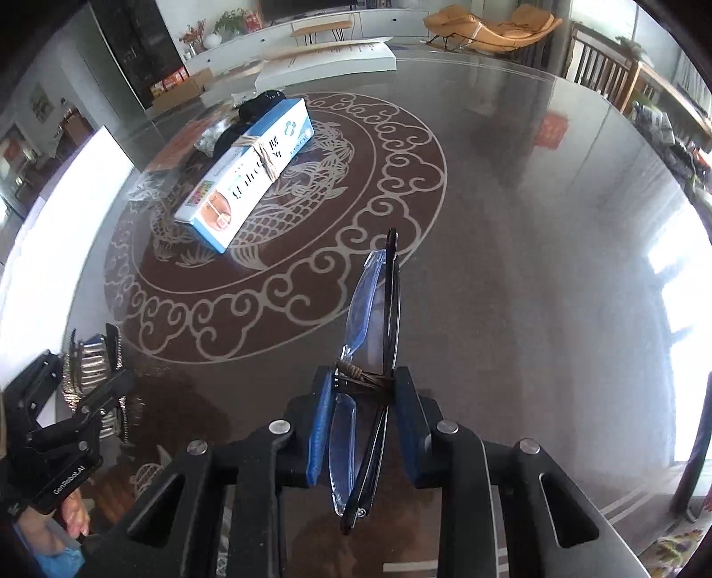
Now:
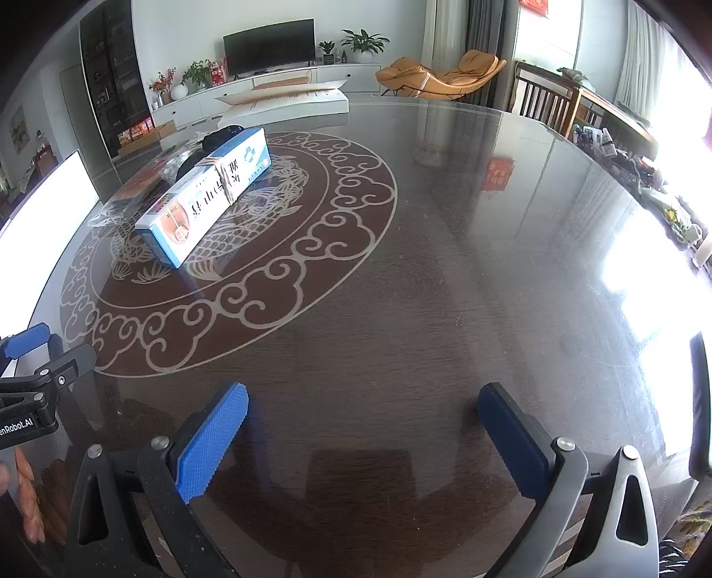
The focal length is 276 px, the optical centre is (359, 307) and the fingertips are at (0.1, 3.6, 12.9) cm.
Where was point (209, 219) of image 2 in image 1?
[252, 200]
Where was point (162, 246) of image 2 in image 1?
[204, 236]
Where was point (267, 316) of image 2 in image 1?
[312, 312]
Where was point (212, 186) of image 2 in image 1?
[252, 168]
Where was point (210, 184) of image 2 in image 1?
[249, 166]
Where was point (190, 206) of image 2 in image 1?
[230, 192]
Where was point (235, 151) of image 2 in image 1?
[274, 127]
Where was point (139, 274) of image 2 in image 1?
[183, 257]
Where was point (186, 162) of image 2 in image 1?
[223, 136]
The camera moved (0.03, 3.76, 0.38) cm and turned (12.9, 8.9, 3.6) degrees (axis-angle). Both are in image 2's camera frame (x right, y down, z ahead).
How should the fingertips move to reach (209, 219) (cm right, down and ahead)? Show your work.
Match in image 1: (252, 200)
Lens distortion: significant, but it mostly cancels in the depth
With the camera's turn undone = (252, 200) rotated by (-12.9, -8.9, -3.6) degrees = (202, 270)
Disparity in y = 270 - 219 = 51 px
Pixels from centre = 270 - 307 = -37 px
Depth = (focal length × move down - pixels from centre × move ahead) / disparity = (276 × 3.76 - (-37) × 0.38) / 51 = (1037.76 - (-14.06)) / 51 = 1051.82 / 51 = 20.6 cm
Right of the camera ≈ -13.1 cm
Down from the camera ≈ -7.6 cm
Offset = (right, down, depth) - fingertips = (-13.1, -7.6, 20.6) - (0.1, 3.6, 12.9) = (-13.2, -11.2, 7.7) cm
Would the fingertips close on that exact spot? no
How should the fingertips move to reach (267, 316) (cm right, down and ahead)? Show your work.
Match in image 1: (312, 312)
Lens distortion: small
With the camera's turn undone = (312, 312) rotated by (-12.9, -8.9, -3.6) degrees = (266, 382)
Disparity in y = 382 - 316 = 66 px
Pixels from centre = 382 - 307 = 75 px
Depth = (focal length × move down - pixels from centre × move ahead) / disparity = (276 × 3.76 - 75 × 0.38) / 66 = (1037.76 - 28.5) / 66 = 1009.26 / 66 = 15.3 cm
Right of the camera ≈ -5.3 cm
Down from the camera ≈ 0.5 cm
Offset = (right, down, depth) - fingertips = (-5.3, 0.5, 15.3) - (0.1, 3.6, 12.9) = (-5.4, -3.1, 2.4) cm
Would the fingertips close on that exact spot? no
